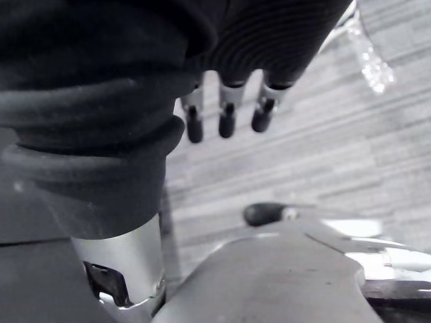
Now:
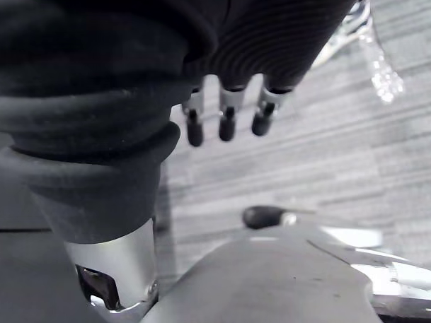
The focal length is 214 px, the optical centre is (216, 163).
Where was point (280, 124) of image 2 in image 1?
[276, 120]
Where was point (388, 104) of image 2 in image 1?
[380, 95]
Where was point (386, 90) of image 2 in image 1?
[377, 81]
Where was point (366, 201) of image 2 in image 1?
[364, 191]
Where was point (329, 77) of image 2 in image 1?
[320, 71]
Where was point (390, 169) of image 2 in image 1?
[386, 159]
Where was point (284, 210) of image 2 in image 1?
[284, 206]
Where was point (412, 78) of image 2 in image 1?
[401, 68]
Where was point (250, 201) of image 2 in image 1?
[250, 198]
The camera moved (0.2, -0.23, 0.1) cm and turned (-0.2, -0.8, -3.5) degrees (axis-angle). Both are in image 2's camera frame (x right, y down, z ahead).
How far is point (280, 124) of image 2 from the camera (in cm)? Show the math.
Match in image 1: (276, 120)
Lens distortion: small
With the camera's turn undone = (276, 120) rotated by (0.2, 0.8, 3.5) degrees = (282, 123)
Parallax in x = 282 - 280 = 2 px, too small to triangulate
Depth ~ 57.6 cm
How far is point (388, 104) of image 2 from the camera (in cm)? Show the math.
Match in image 1: (380, 95)
Lens distortion: small
With the camera's turn undone = (380, 95) rotated by (0.2, 0.8, 3.5) degrees = (389, 104)
Parallax in x = 389 - 388 = 1 px, too small to triangulate
Depth ~ 50.7 cm
